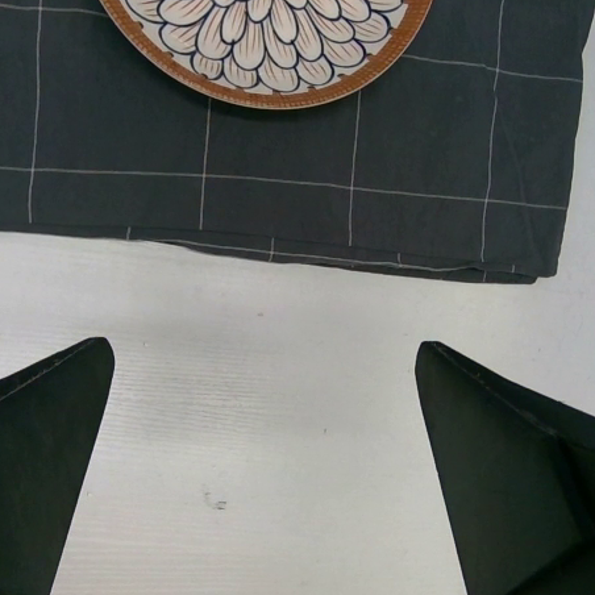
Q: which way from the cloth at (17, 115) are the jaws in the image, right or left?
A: Right
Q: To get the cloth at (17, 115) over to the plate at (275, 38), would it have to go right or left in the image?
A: Right
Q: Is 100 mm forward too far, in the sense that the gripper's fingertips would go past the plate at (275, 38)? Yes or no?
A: No
